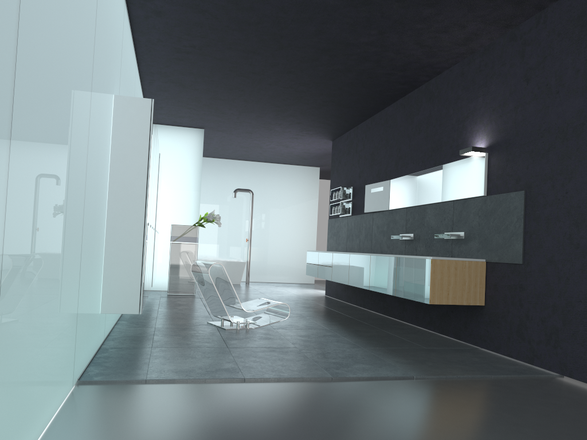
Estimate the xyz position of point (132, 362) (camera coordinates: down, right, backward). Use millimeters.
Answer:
(1190, -1450, -4584)

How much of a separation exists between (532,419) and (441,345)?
8.87 feet

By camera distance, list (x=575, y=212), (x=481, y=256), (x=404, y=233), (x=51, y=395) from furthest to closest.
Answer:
(x=404, y=233) > (x=481, y=256) > (x=575, y=212) > (x=51, y=395)

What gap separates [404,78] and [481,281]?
3.42 metres

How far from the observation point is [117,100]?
16.9 feet

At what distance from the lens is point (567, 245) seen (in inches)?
194

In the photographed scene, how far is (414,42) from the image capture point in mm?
6448

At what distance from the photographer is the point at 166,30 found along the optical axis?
6.45 metres

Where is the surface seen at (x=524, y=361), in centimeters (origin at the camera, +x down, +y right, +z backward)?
(139, 247, -542)

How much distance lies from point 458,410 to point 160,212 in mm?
8494

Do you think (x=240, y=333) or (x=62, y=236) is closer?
(x=62, y=236)

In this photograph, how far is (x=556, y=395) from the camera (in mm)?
4251

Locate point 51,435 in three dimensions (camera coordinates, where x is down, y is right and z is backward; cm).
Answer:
(115, -137, -287)

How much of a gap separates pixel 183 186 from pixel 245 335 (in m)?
6.15

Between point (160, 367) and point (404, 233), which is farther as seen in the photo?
point (404, 233)

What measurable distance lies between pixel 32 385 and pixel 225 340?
11.2 ft

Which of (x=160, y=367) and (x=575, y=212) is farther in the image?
(x=575, y=212)

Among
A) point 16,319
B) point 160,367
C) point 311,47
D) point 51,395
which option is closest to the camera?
point 16,319

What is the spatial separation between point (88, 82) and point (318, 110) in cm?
656

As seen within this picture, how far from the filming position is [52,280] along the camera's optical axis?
2892mm

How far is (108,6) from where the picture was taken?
4421mm

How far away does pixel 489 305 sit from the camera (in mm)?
6071

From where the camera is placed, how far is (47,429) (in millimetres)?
2956
